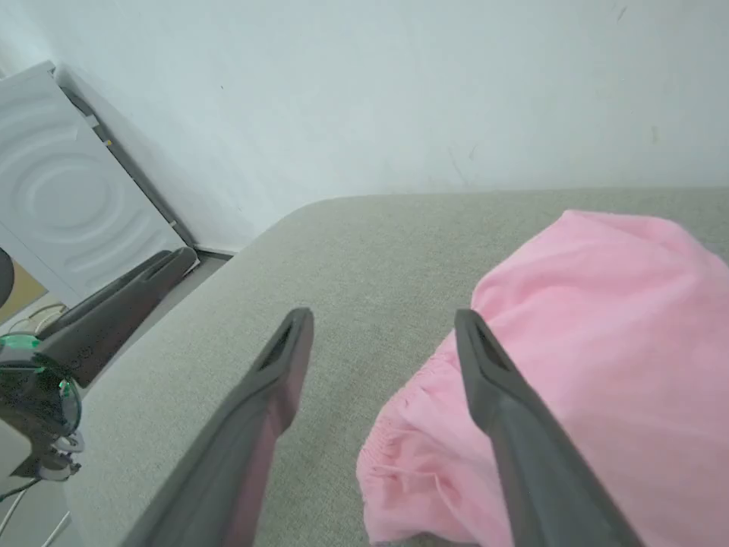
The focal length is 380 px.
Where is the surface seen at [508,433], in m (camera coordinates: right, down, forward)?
(0.028, 0.031, 0.071)

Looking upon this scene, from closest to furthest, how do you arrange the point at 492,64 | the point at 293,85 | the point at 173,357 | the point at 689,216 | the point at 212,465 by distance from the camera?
the point at 212,465 < the point at 689,216 < the point at 173,357 < the point at 492,64 < the point at 293,85

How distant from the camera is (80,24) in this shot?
99.2cm

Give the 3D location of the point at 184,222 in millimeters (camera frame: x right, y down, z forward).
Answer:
(-765, -218, 1636)

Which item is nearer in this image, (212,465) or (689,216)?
(212,465)

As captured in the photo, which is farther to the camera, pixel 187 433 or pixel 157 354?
pixel 157 354

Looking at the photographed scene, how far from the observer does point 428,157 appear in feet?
2.006

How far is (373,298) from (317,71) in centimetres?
48.7

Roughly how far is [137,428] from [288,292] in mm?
172

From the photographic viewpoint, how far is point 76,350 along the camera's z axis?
0.194m

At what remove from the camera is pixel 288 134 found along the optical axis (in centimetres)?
79.2

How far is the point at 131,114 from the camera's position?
1.189 m

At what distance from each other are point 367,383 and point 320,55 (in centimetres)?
55.7

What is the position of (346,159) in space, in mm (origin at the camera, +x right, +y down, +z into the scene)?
(-35, -222, 737)

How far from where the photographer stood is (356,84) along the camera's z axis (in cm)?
59.9

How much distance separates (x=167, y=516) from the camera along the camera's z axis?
0.057m

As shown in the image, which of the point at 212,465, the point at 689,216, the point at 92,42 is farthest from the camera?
the point at 92,42

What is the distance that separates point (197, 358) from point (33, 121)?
1.217 m

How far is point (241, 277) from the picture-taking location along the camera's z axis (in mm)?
457

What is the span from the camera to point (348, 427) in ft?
0.746

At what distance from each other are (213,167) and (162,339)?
810 millimetres

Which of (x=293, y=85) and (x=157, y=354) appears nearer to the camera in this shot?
(x=157, y=354)

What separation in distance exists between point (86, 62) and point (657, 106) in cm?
145.4
